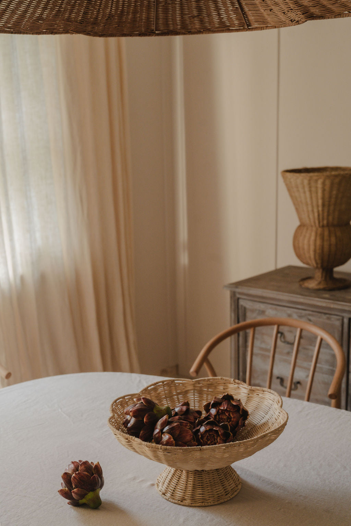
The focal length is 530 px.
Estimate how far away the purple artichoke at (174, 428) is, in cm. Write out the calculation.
Edges: (152, 434), (193, 434)
Real size ≈ 7.0 cm
Size in the image = 193 − 152 = 41 px
Distance from the camera = focal length × real size ÷ size in the image = 530 × 7.0 ÷ 41 = 90.5 cm
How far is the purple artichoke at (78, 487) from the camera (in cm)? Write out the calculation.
Edges: (80, 460), (80, 505)
Real size ≈ 8.3 cm
Size in the image = 505 − 460 = 45 px
Distance from the camera = focal length × real size ÷ size in the image = 530 × 8.3 ÷ 45 = 97.8 cm
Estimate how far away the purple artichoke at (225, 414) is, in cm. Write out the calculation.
Edges: (205, 404), (243, 426)
Real size ≈ 8.0 cm
Size in the image = √((243 − 205)² + (426 − 404)²) = 44 px
Distance from the camera = focal length × real size ÷ size in the image = 530 × 8.0 ÷ 44 = 96.4 cm
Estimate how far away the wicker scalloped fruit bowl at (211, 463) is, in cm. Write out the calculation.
Edges: (108, 421), (287, 421)
Real size ≈ 33.4 cm
Size in the image = 287 − 108 = 179 px
Distance from the camera = focal length × real size ÷ size in the image = 530 × 33.4 ÷ 179 = 98.9 cm
